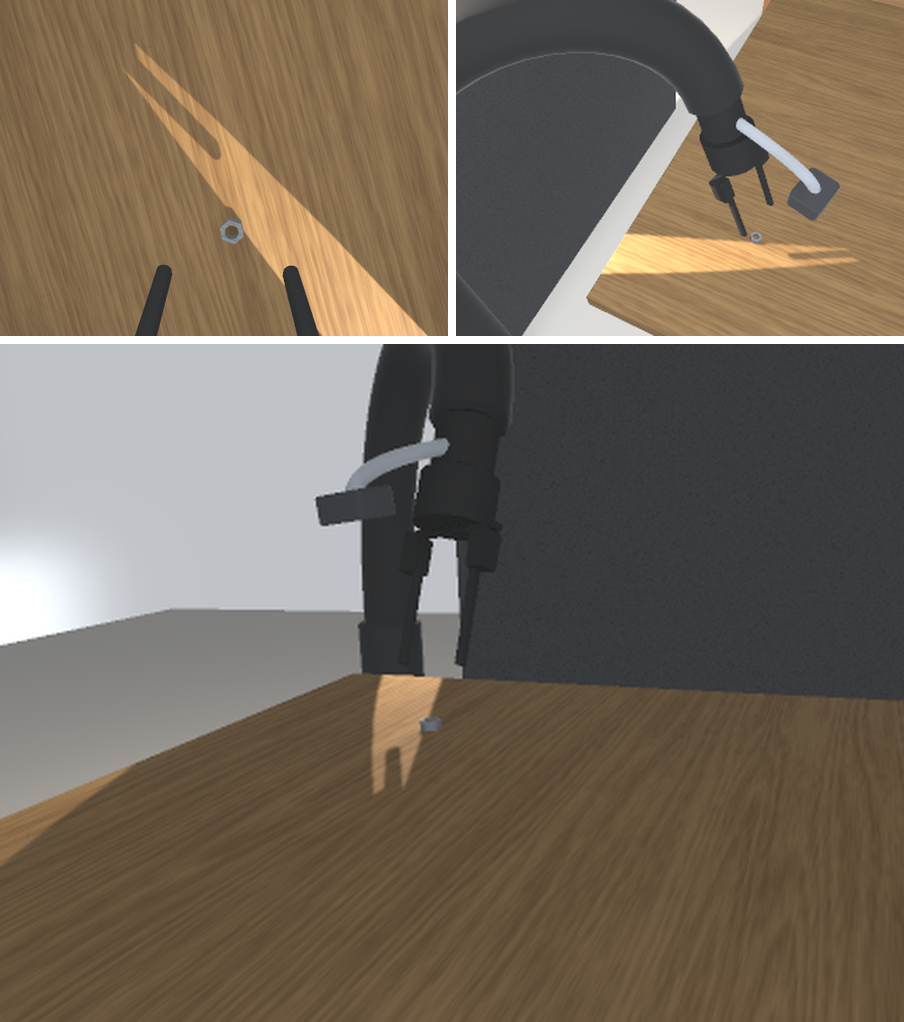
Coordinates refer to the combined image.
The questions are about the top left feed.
The estimated depth of the nut at x=232, y=237 from the camera is 17.8 centimetres.
Point x=37, y=47 sits 18.9 centimetres from the camera.
In camera coordinates, point x=200, y=301 has a depth of 18.8 centimetres.
From the look of it, point x=305, y=30 is 16.8 centimetres from the camera.
The segment joining the nut at x=232, y=237 and point x=266, y=44 has a length of 14.5 centimetres.
Point x=305, y=30 and point x=200, y=301 are 21.9 centimetres apart.
Seen from the camera, point x=328, y=282 lies at a depth of 17.7 centimetres.
